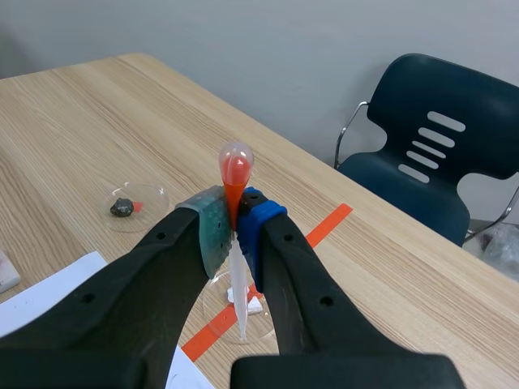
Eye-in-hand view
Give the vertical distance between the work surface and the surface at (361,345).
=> 29.3 cm
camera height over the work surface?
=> 34.6 cm
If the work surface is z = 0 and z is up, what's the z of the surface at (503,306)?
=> 0.0 cm
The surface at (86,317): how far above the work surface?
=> 28.5 cm
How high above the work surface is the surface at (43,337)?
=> 28.6 cm
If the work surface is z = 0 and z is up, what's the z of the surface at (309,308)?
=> 28.8 cm
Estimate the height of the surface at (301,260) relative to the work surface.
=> 28.2 cm
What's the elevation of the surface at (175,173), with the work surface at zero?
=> 0.0 cm
